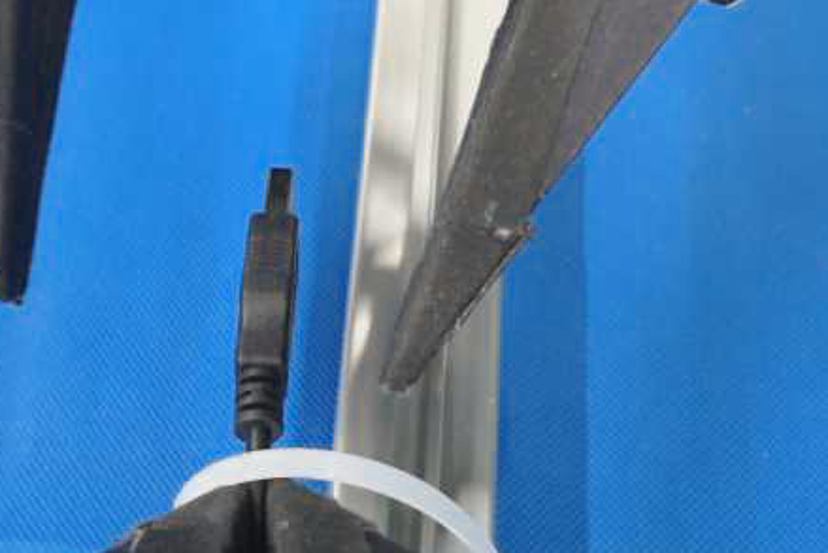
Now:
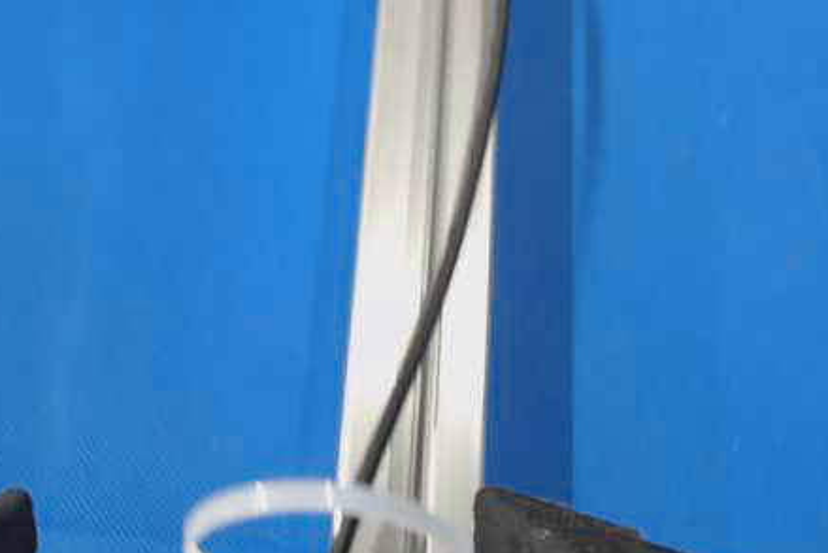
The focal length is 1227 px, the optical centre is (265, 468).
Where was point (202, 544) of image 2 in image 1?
hidden
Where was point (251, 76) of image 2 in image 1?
[235, 46]
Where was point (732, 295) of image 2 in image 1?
[757, 287]
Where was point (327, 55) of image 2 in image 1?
[317, 26]
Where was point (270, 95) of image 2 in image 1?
[255, 67]
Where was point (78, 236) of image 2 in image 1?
[43, 215]
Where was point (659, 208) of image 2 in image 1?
[676, 193]
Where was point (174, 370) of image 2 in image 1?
[148, 362]
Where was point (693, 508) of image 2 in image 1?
[718, 518]
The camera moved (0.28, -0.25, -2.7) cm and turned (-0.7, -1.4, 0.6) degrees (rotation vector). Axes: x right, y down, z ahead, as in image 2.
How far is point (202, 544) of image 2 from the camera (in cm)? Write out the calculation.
In image 1: hidden, so can't triangulate
Estimated depth ≈ 27.3 cm
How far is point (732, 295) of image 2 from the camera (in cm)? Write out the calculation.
In image 1: (757, 287)
Lens distortion: small
Corrected for the turn = (757, 287) rotated by (0.7, 1.4, -0.6) degrees = (791, 264)
Disparity in x = 791 − 732 = 59 px
Pixels from centre = 791 − 265 = 526 px
Depth = (focal length × move right − pixels from centre × move ahead) ÷ disparity = (1227 × 0.28 − 526 × (-2.7)) ÷ 59 = (343.56 − (-1420.2)) ÷ 59 = 1763.76 ÷ 59 = 29.9 cm
